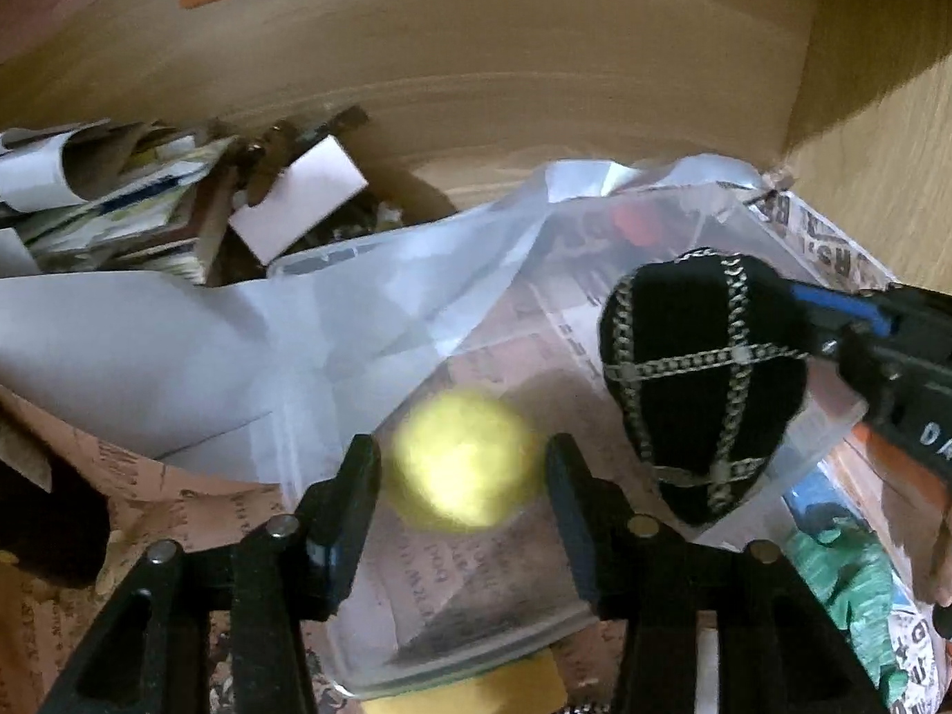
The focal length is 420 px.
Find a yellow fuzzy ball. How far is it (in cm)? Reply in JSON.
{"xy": [464, 468], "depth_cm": 9.5}
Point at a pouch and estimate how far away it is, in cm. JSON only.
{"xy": [700, 381], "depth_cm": 14.3}
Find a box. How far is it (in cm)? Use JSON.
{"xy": [298, 202], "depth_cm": 19.7}
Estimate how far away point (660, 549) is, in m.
0.068
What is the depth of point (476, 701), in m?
0.093
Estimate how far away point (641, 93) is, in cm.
26.8
